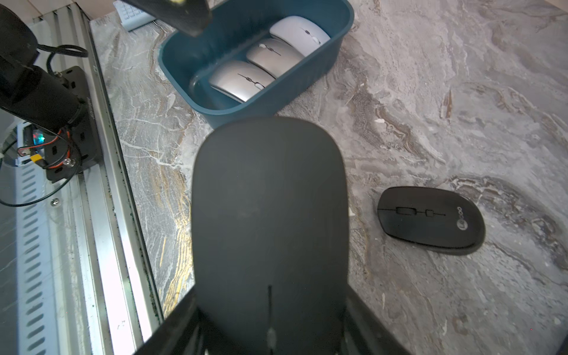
Q1. In a top-bottom mirrored copy of this photo, which side shows the black mouse seen at <430, 217>, right or left?
A1. Right.

Q2. Sweeping sideways from the photo's centre, which direction gets you to the edge without ever passing the black mouse seen at <430, 217>, left or right?
A2. Left.

Q3. Stretching a string straight from the camera to each, which of the black mouse seen at <430, 217> or the silver computer mouse seen at <273, 54> needs more string?
A3. The silver computer mouse.

Q4. Which of the black mouse seen at <430, 217> or the silver computer mouse seen at <273, 54> would a ball rolled straight from the camera at constant speed hit first, if aimed at each in turn?
A4. The black mouse.

Q5. Suppose the image were accidentally flipped left-to-right. On which side of centre would the storage box seen at <190, 57> then be, left or right?
A5. Right.

